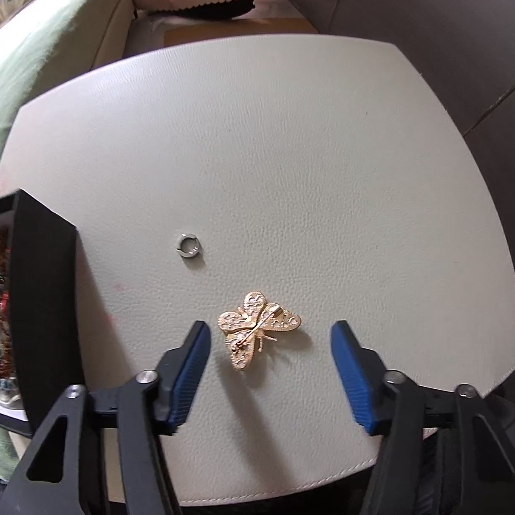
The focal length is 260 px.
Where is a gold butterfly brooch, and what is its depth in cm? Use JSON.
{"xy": [258, 329], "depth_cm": 12.7}
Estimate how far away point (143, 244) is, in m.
0.135
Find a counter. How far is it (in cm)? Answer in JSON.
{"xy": [310, 154], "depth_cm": 15.7}
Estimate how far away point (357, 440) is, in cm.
11.7
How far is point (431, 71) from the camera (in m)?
0.438
